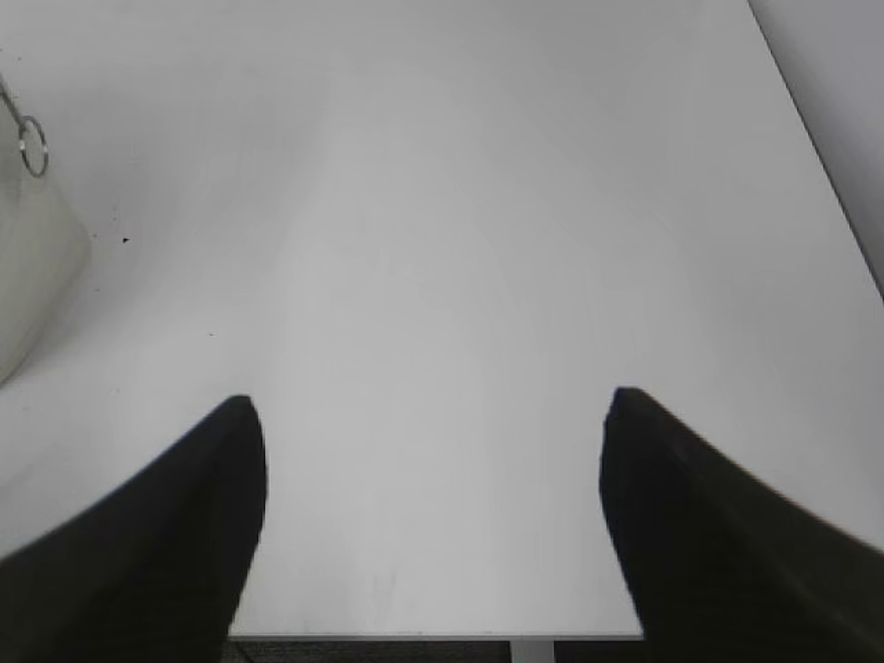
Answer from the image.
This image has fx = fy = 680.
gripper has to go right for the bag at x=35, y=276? no
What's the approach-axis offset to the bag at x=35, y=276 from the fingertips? 9.3 in
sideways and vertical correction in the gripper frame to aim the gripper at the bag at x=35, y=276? 8.1 in to the left and 2.4 in down
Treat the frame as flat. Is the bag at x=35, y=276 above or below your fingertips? above
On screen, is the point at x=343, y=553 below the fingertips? yes
